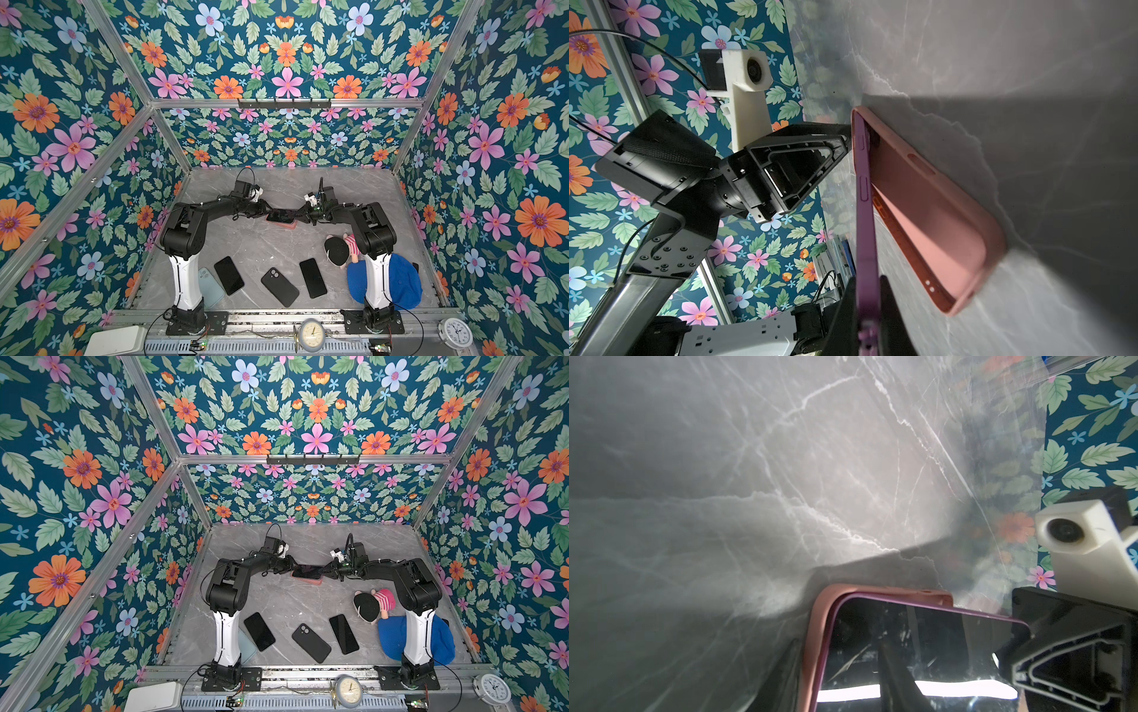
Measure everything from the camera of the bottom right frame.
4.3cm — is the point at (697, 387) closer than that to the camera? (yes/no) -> no
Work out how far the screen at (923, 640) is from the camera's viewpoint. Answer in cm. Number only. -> 11.3
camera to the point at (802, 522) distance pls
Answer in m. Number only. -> 0.097
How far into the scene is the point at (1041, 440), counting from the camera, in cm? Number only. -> 45.5
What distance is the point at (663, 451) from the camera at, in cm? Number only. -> 6.6
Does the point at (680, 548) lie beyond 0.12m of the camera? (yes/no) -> no
